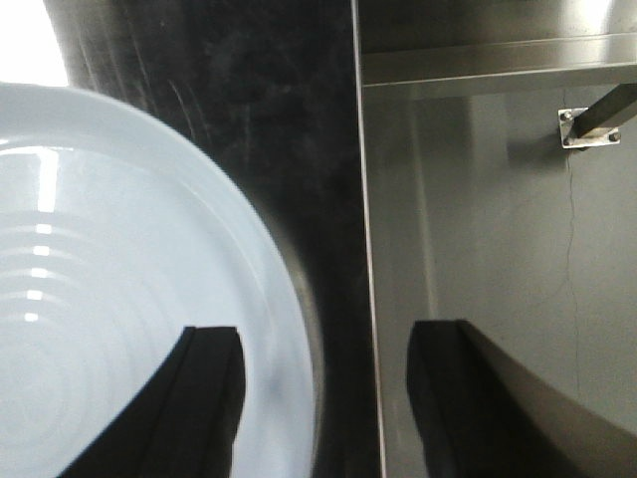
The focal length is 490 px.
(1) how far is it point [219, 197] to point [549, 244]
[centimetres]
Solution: 94.4cm
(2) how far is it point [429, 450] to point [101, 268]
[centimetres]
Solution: 11.6cm
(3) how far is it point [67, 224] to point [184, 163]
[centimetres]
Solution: 5.0cm
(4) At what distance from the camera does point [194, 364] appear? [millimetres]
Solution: 92mm
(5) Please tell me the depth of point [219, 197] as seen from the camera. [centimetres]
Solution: 14.2cm
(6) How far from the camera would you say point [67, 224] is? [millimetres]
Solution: 163mm
